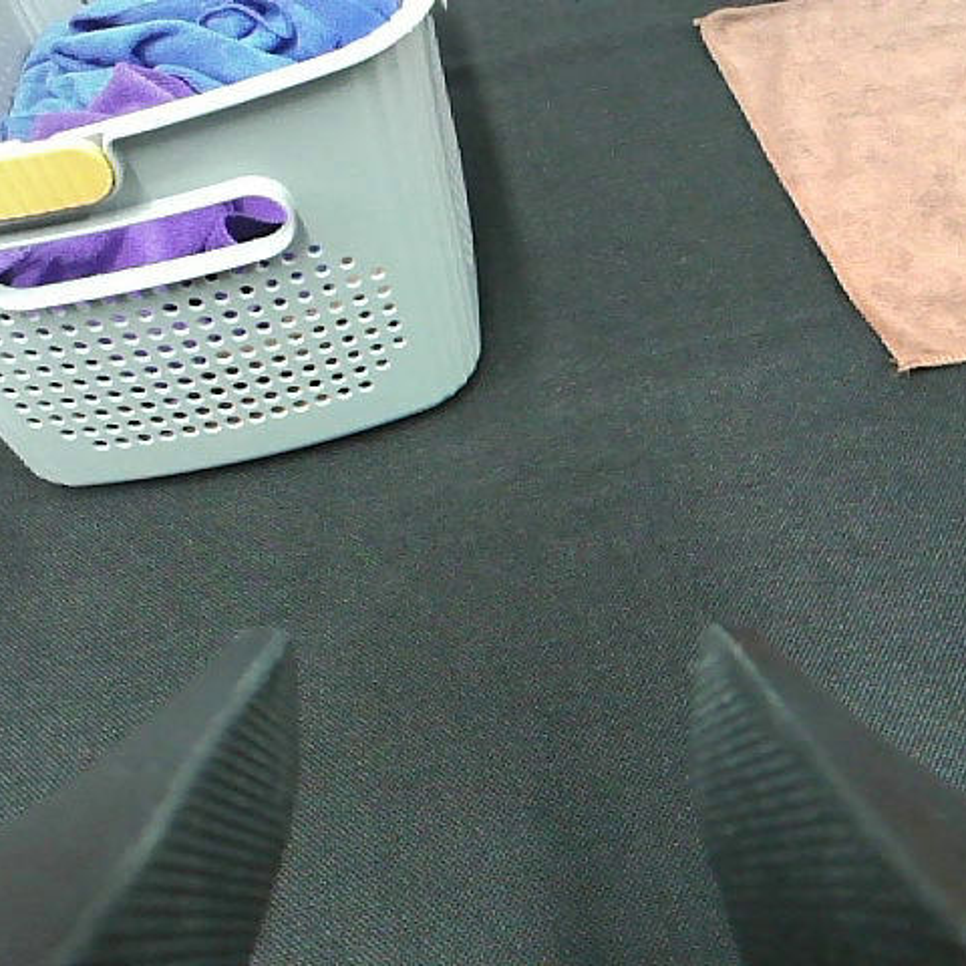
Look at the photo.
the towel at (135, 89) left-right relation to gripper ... left
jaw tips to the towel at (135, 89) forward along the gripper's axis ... 36.4 centimeters
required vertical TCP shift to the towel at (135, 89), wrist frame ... up by 6.0 centimeters
